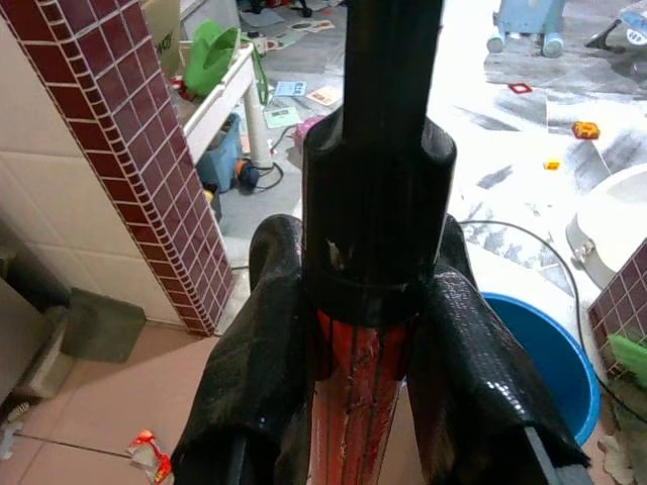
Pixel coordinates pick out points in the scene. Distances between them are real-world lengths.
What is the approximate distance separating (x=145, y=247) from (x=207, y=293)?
7.35 inches

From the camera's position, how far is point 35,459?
30.77 inches

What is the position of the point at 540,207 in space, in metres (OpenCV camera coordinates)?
(0.585, -0.088, 1.107)

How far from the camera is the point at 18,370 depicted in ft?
2.582

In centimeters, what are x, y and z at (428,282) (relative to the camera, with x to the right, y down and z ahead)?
(1.7, 0.7, 6.9)

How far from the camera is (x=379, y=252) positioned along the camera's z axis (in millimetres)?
62

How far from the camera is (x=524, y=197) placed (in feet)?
3.735

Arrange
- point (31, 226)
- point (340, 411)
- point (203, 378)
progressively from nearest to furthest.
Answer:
point (203, 378)
point (340, 411)
point (31, 226)

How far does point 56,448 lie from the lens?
791mm

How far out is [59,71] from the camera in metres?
0.492

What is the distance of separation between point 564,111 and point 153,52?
1329 mm

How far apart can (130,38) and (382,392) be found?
2.092ft

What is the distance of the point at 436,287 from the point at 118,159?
0.609 meters

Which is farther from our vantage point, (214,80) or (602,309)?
(214,80)

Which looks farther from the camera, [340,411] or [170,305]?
[170,305]

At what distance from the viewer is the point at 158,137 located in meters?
0.653

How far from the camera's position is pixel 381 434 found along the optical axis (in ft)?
0.329

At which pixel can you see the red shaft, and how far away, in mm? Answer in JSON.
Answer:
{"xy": [363, 414], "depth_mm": 90}
